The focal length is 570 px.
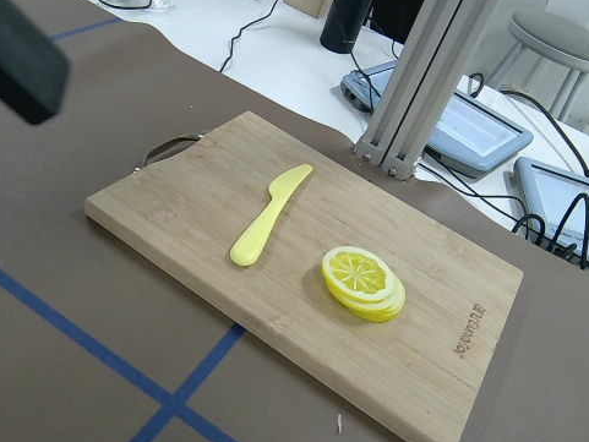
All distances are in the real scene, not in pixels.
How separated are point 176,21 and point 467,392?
0.867m

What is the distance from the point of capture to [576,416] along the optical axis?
17.60 inches

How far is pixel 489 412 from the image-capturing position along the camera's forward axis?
0.425 metres

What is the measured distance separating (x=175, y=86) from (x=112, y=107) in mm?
93

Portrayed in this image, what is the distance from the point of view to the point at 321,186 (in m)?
0.555

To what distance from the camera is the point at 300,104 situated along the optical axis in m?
0.935

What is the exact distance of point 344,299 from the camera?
1.393ft

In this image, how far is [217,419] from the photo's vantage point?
1.164 ft

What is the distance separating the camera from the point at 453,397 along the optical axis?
405mm

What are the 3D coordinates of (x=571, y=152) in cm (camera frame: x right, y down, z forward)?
(52.1, -12.9, 109.2)

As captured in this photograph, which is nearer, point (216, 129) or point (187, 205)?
point (187, 205)

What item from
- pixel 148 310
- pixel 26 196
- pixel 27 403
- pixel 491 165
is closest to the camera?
pixel 27 403

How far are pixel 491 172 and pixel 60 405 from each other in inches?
30.37

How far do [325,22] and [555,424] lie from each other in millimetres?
1015

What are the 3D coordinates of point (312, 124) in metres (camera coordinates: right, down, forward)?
(0.021, -0.114, 0.670)

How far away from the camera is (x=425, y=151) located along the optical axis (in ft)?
3.007

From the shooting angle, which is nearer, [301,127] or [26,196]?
[26,196]

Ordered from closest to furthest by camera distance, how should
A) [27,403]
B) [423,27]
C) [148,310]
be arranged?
[27,403], [148,310], [423,27]

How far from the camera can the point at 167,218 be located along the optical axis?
45.5cm

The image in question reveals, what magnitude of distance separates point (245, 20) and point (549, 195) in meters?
0.655

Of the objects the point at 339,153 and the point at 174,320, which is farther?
the point at 339,153

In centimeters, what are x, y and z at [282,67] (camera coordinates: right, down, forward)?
(-2.2, -27.3, 101.9)

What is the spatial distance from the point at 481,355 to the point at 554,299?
153 millimetres
